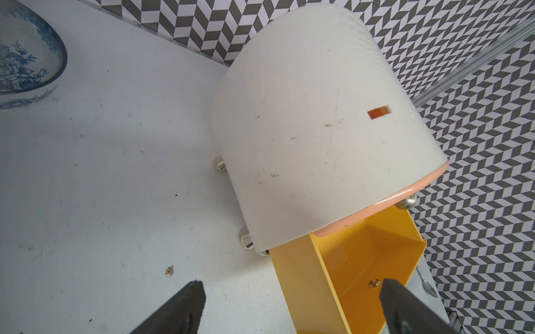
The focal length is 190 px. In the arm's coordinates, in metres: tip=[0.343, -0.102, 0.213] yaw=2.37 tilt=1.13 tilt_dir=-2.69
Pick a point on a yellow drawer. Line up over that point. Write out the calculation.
Yellow drawer: at (318, 267)
Where the gripper would land: (186, 291)
Gap right in the image ≈ 0.062 m
Gap up in the image ≈ 0.013 m
Image right, in the arm's axes = (cos(yaw), sin(yaw)) = (cos(2.37), sin(2.37)) = (-0.717, 0.697)
Image up, in the arm's axes = (-sin(yaw), cos(yaw)) = (-0.697, -0.717)
Move = gap right × image right + gap up × image up = 0.062 × (-0.717, 0.697) + 0.013 × (-0.697, -0.717) = (-0.054, 0.034) m
New position = tip + move = (0.343, -0.102) + (-0.054, 0.034) = (0.289, -0.068) m
Distance to move = √((-0.054)² + 0.034²) = 0.064 m
Lined up before moving (within 0.02 m)? 0.064 ≥ 0.02, so no
